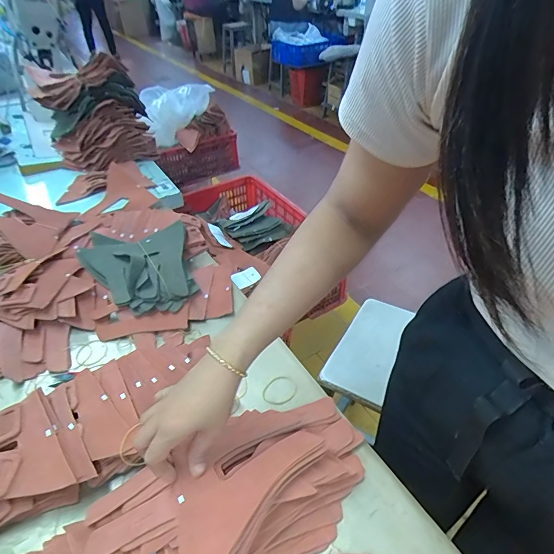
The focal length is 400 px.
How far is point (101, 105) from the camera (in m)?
0.966
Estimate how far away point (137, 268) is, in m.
0.705
